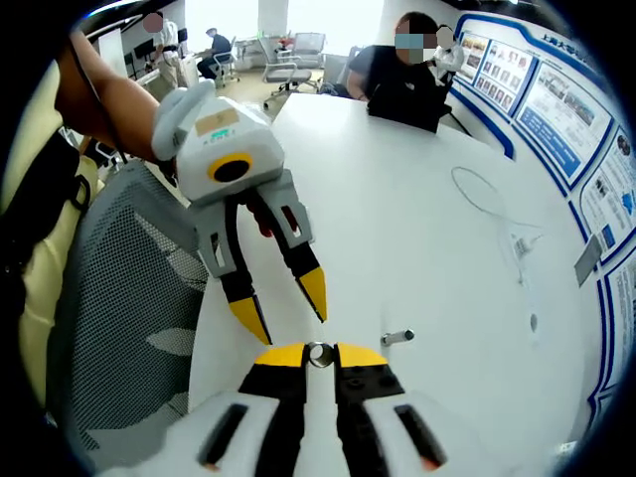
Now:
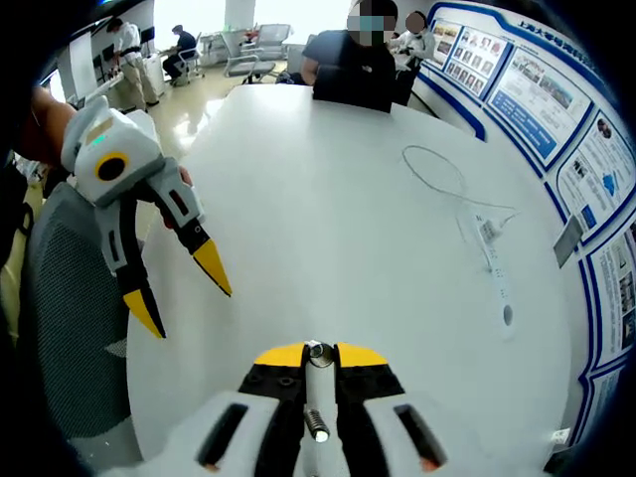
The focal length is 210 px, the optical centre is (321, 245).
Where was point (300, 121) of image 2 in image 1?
[357, 136]
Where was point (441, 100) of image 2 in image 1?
[472, 116]
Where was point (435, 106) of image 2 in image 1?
[466, 122]
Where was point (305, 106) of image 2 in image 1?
[361, 122]
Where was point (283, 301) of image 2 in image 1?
[364, 301]
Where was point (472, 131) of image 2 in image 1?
[502, 149]
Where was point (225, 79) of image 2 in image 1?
[262, 85]
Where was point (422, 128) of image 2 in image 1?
[464, 149]
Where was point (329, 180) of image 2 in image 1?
[395, 195]
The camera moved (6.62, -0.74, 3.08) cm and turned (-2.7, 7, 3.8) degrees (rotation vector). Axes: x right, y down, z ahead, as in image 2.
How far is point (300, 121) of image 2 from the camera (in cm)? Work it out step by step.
Match in image 1: (357, 136)
Lens distortion: too large to triangulate
Estimated depth ≈ 39.2 cm
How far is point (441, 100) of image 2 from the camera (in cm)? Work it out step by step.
Match in image 1: (472, 116)
Lens distortion: too large to triangulate
Estimated depth ≈ 218.3 cm
